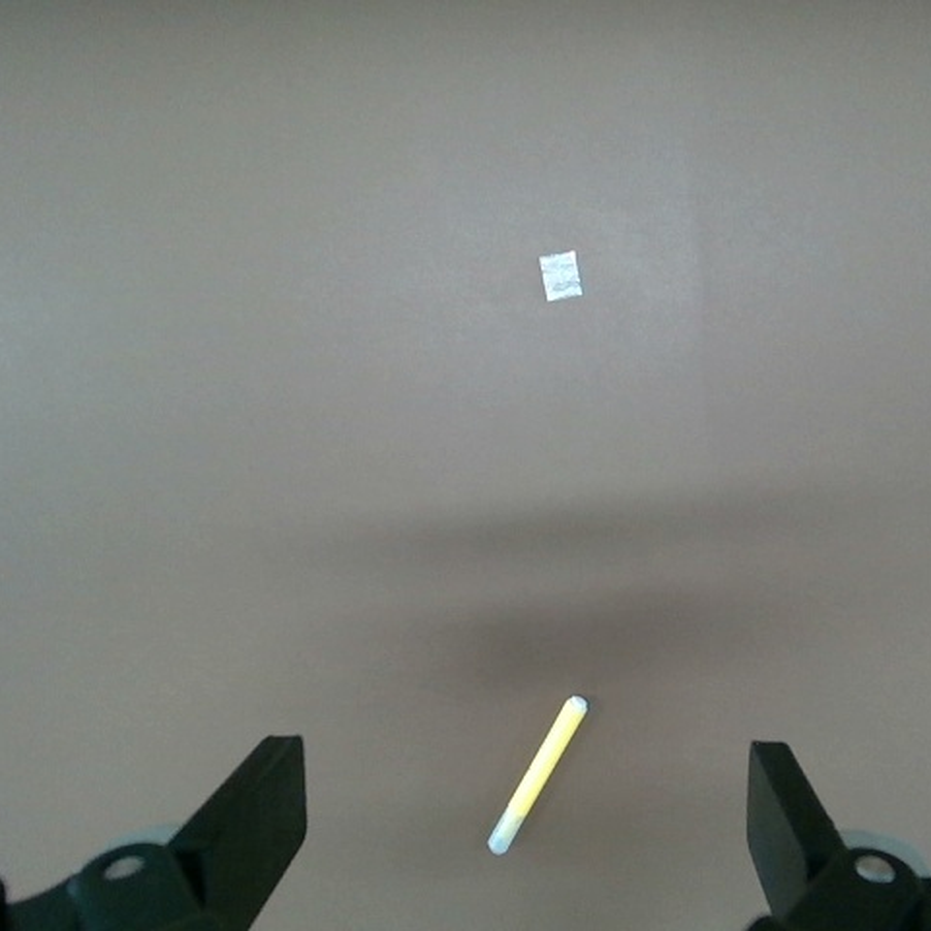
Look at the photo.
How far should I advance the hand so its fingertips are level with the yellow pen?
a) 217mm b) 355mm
b) 355mm
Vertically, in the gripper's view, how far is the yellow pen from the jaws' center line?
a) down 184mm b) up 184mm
a) down 184mm
